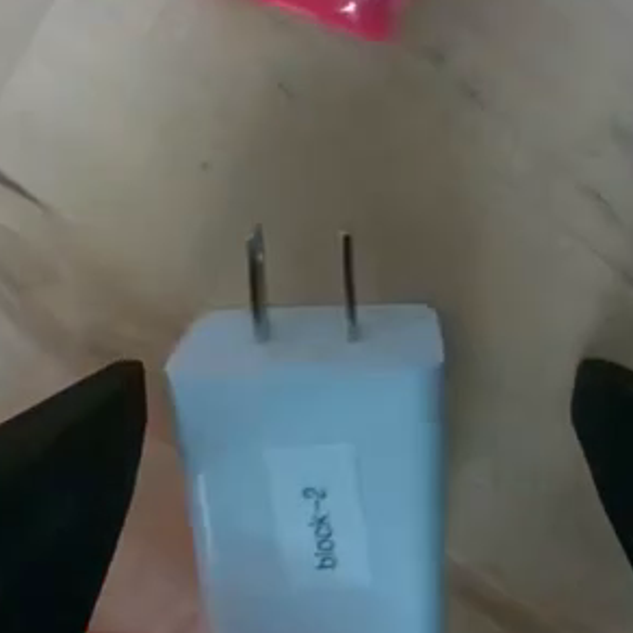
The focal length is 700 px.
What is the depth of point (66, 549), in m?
0.078
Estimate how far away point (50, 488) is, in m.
0.074
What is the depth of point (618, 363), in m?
0.101
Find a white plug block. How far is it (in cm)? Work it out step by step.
Pixel: (308, 443)
Edge pixels: (178, 436), (441, 436)
Size in the image = 441 - 178 = 263 px
Actual size ~ 3.2 cm
Distance from the camera = focal length * actual size / size in the image = 700 * 3.2 / 263 = 8.5 cm
